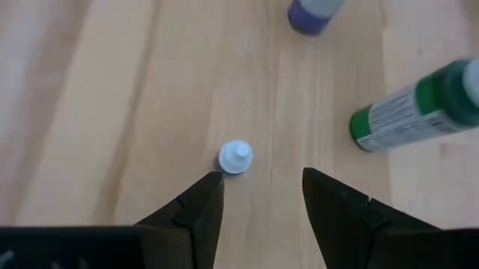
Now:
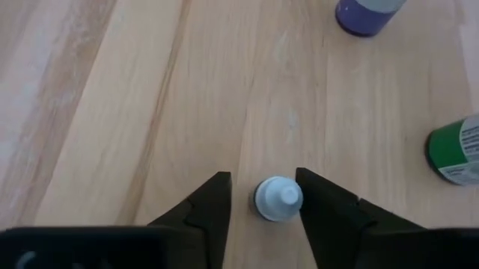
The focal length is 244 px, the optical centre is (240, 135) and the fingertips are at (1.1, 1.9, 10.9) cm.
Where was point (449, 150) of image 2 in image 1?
[362, 125]
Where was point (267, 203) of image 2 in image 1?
[227, 158]
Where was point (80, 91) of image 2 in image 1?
[64, 75]
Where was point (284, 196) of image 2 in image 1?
[238, 150]
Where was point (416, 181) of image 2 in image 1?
[341, 149]
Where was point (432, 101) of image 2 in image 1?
[358, 88]
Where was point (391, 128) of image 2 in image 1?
[326, 108]
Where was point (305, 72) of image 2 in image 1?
[261, 62]
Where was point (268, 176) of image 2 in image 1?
[228, 141]
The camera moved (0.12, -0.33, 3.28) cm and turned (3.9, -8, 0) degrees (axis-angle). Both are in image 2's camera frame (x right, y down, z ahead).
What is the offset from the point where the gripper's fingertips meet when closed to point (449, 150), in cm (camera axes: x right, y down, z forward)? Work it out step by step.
Match in image 1: (362, 125)
Lens distortion: small
Without the rotation = (362, 125) rotated by (-3.9, 8, 0) degrees = (408, 141)
Parallax in x = 408 − 449 = -41 px
Pixels from centre = 408 − 240 = 168 px
Depth = (focal length × move right − pixels from centre × move ahead) / parallax = (244 × 0.12 − 168 × 3.28) / (-41) = (29.28 − 551.04) / (-41) = -521.76 / (-41) = 12.7 cm
Right of the camera = (x − centre x) × depth / focal length = (449 − 240) × 12.7 / 244 = 10.9 cm
Down from the camera = (y − centre y) × depth / focal length = (150 − 135) × 12.7 / 244 = 0.8 cm
Offset = (right, down, depth) − fingertips = (10.9, 0.8, 12.7) − (1.1, 1.9, 10.9) = (9.8, -1.1, 1.8) cm
Between the fingers? no
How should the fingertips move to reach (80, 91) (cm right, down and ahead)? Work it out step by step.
Match in image 1: (64, 75)
Lens distortion: small
Without the rotation = (64, 75) rotated by (-3.9, 8, 0) degrees = (113, 97)
Parallax in x = 113 − 80 = 33 px
Pixels from centre = 113 − 240 = -127 px
Depth = (focal length × move right − pixels from centre × move ahead) / parallax = (244 × 0.12 − (-127) × 3.28) / 33 = (29.28 − (-416.56)) / 33 = 445.84 / 33 = 13.5 cm
Right of the camera ≈ -9.0 cm
Down from the camera ≈ -2.5 cm
Offset = (right, down, depth) − fingertips = (-9.0, -2.5, 13.5) − (1.1, 1.9, 10.9) = (-10.1, -4.4, 2.6) cm
Between the fingers? no
